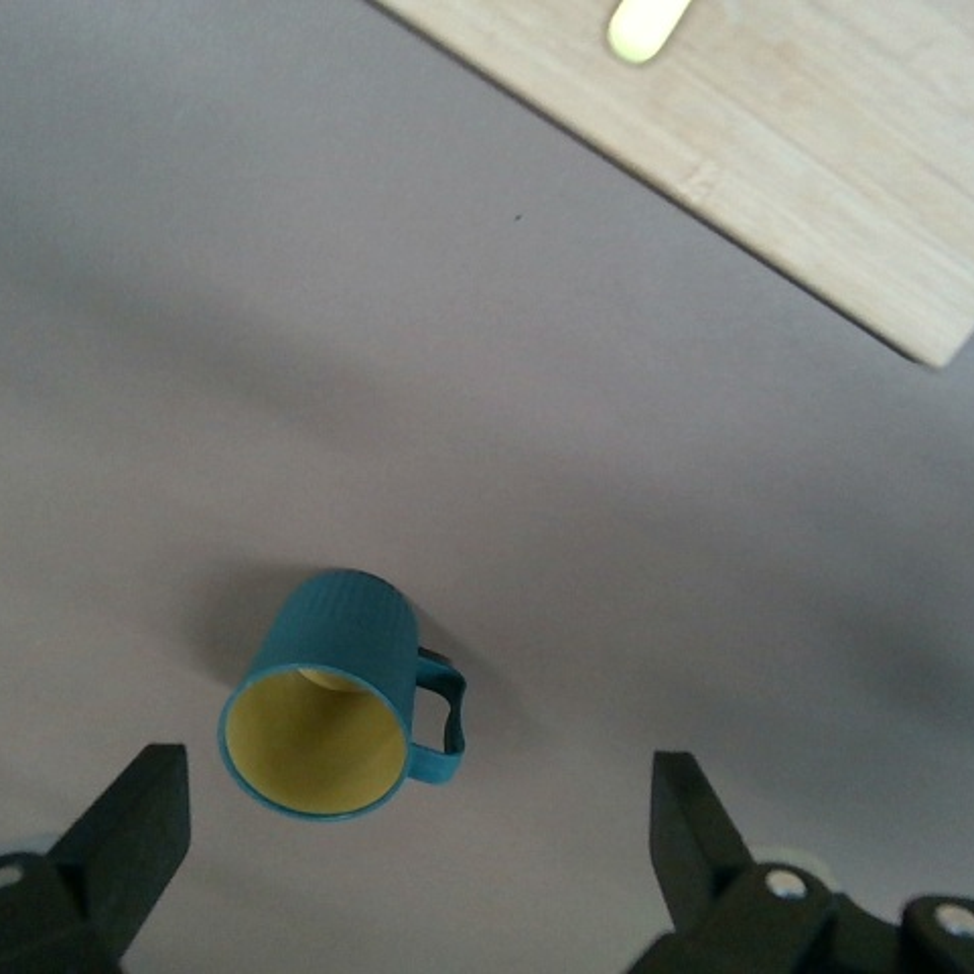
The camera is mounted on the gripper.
In which direction, leftward or rightward from the camera, would a sideways sweep of the handle bring it into contact with the cup?
Leftward.

If the handle rolls and bumps the cup, does the cup get pushed left or right as the camera sees it?
Left.

